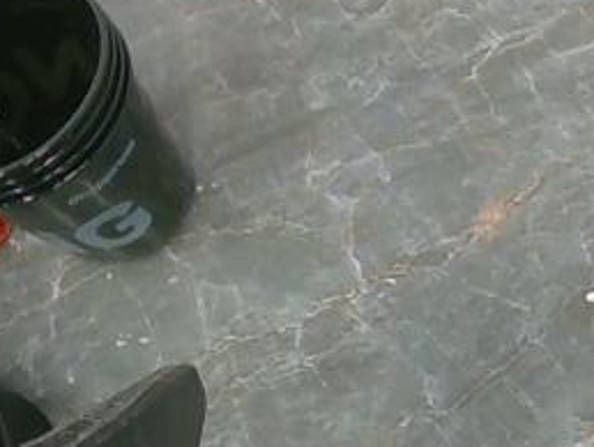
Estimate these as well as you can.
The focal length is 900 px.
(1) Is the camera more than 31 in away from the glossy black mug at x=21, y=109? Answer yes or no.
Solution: No
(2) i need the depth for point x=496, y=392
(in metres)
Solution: I'd estimate 0.35 m.
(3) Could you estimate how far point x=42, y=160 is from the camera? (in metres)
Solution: Point x=42, y=160 sits about 0.32 m away.
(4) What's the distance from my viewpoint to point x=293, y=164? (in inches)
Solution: I'd estimate 17 in.
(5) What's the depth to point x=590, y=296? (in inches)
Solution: 14 in, roughly.
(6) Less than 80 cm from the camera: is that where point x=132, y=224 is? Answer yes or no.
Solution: Yes
